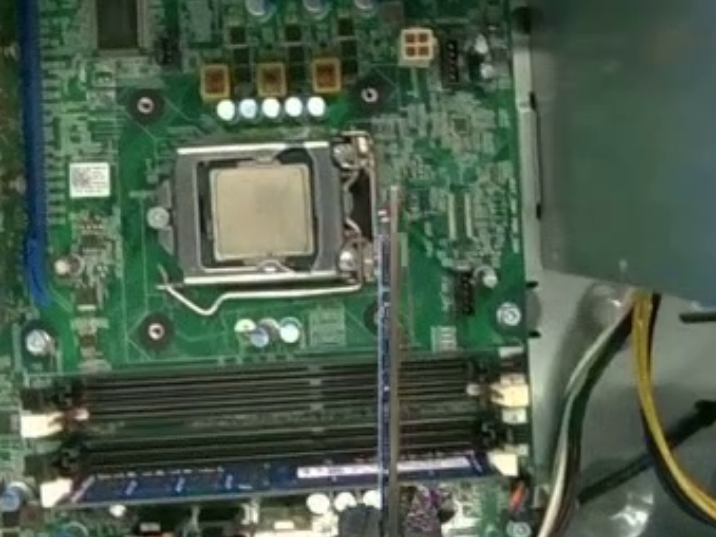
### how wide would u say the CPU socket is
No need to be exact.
Probably around 47 mm.

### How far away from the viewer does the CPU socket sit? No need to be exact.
It's 275 mm away.

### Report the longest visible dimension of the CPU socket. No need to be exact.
Somewhere around 67 mm.

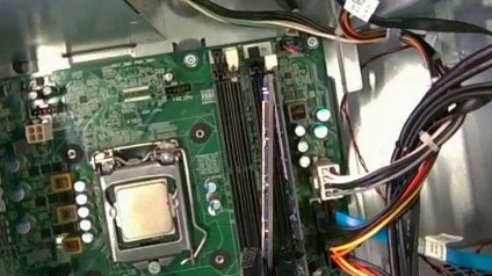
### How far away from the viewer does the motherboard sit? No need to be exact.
It's 265 mm away.

